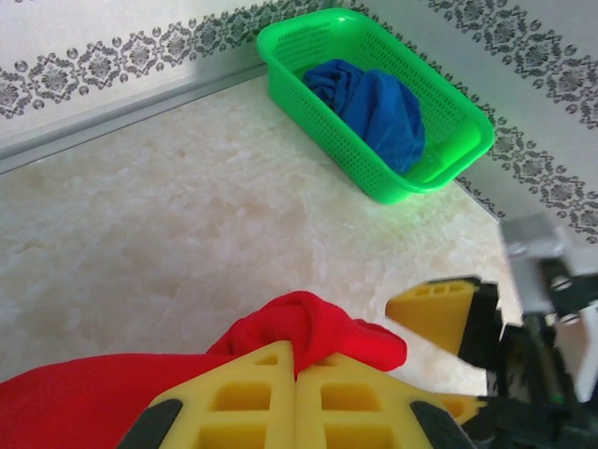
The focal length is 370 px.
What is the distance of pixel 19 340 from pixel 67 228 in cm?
13.5

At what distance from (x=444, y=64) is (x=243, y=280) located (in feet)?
1.67

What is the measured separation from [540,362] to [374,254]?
0.35 m

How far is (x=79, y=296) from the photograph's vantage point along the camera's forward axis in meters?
0.41

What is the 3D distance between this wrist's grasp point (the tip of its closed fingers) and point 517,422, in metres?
0.12

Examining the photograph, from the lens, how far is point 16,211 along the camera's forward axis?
44.0 centimetres

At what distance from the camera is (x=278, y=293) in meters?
0.47

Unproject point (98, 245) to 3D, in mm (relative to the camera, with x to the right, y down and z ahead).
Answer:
(-236, 22, 444)

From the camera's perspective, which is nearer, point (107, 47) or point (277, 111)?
point (107, 47)

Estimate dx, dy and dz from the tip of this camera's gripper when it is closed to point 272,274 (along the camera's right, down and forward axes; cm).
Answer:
(-2.7, 2.7, 38.6)

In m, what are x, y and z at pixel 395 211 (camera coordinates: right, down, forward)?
(0.164, -0.025, 0.586)

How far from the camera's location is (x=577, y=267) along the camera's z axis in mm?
159

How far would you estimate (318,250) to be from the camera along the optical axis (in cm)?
51.5

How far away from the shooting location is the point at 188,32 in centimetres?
55.4

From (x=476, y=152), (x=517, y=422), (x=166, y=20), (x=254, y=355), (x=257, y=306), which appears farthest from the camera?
(x=476, y=152)

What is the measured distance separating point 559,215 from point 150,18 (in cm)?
71.0

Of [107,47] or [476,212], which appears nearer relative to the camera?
[107,47]

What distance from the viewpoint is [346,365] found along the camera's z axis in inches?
3.06

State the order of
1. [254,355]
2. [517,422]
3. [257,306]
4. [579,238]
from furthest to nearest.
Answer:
[579,238], [257,306], [517,422], [254,355]

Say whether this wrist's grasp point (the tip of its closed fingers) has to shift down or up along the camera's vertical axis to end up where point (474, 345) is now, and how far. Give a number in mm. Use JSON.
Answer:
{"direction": "down", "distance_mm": 50}

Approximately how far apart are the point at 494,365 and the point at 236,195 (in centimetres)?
38.2

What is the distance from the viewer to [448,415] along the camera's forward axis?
0.06 metres

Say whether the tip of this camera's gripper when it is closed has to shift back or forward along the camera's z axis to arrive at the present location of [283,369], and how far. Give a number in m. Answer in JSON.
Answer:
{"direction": "back", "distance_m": 0.018}

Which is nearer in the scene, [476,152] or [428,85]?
[476,152]

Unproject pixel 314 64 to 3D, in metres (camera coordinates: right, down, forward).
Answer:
(0.040, -0.305, 0.685)

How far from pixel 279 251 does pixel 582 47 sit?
0.49 meters

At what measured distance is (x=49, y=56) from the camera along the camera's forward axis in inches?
17.41
